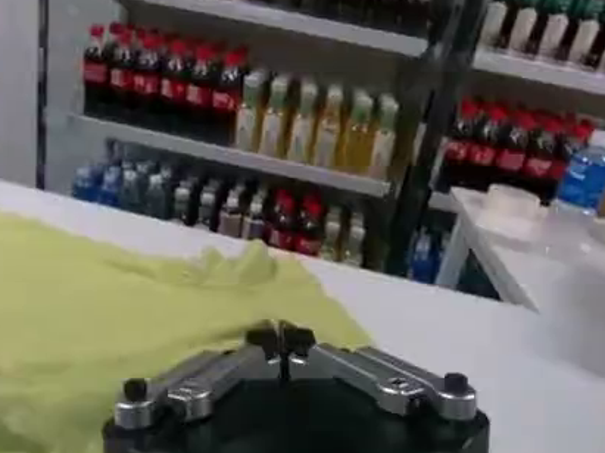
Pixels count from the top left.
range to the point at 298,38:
1.49 m.
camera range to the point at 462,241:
1.13 m.
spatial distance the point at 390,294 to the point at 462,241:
0.63 m.
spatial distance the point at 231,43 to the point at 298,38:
0.20 m.
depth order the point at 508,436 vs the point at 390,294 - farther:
The point at 390,294.
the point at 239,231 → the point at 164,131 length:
0.33 m.
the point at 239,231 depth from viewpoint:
1.34 m.
